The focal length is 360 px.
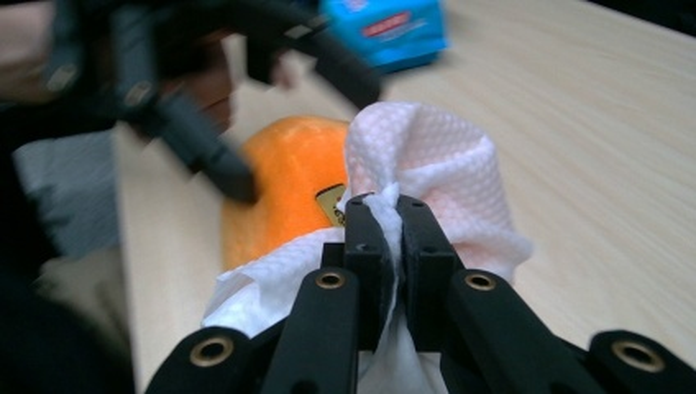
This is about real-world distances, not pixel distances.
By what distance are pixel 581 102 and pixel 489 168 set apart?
0.902ft

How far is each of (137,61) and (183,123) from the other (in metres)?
0.031

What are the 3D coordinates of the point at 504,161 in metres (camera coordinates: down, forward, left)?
(-0.028, 0.280, -0.123)

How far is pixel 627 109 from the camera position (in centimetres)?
31.5

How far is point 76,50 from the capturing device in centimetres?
11.7

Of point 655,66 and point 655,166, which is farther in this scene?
point 655,66

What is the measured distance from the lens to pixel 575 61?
37.5cm

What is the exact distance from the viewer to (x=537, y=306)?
200 millimetres

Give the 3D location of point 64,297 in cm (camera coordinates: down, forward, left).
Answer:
(8.7, 30.4, 24.3)

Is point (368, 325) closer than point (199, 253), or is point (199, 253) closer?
point (368, 325)

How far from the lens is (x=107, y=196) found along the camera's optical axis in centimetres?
119.6

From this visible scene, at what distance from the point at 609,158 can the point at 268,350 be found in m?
0.308

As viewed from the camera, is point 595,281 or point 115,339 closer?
point 595,281

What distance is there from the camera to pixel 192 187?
0.914 ft

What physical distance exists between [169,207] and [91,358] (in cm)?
12.3

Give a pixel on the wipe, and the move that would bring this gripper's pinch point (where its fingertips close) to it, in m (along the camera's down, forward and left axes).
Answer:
(427, 155), offset (-0.021, 0.014, -0.019)

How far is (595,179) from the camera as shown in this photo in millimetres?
261

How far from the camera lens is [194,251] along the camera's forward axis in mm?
237
